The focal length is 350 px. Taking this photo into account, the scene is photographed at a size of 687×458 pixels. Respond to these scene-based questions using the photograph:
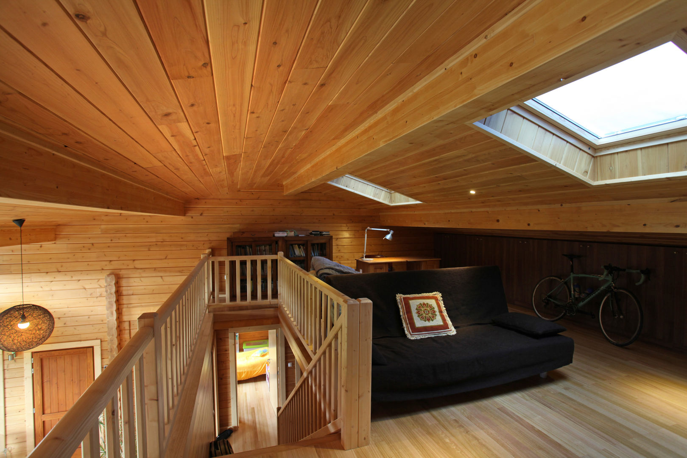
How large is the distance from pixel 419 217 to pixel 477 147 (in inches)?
119

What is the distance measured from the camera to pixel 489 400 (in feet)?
9.12

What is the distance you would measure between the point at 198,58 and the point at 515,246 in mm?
5796

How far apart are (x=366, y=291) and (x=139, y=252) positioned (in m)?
4.26

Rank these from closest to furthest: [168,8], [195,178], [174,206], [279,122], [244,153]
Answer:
[168,8] < [279,122] < [244,153] < [195,178] < [174,206]

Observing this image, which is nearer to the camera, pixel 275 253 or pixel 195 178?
pixel 195 178

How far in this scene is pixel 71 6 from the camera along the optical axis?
71 cm

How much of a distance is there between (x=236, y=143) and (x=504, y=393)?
2864 mm

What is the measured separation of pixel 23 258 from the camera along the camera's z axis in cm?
529

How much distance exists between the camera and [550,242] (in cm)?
521

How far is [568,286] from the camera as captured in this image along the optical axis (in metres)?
4.84

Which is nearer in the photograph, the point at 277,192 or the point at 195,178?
the point at 195,178

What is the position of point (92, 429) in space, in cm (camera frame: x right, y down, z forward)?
(-64, 51, 88)

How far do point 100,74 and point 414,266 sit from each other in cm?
620

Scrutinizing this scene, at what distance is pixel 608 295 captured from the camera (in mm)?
4262

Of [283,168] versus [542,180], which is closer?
[542,180]

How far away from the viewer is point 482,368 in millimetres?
2768

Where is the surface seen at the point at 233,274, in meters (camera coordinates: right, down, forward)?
(-1.84, 0.76, 5.81)

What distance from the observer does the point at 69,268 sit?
547 centimetres

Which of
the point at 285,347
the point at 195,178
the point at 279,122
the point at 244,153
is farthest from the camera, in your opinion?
the point at 285,347

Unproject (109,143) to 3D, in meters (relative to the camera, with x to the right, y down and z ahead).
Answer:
(-1.16, -0.42, 1.71)

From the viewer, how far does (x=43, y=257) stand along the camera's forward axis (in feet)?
17.6

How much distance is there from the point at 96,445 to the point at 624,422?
10.3ft
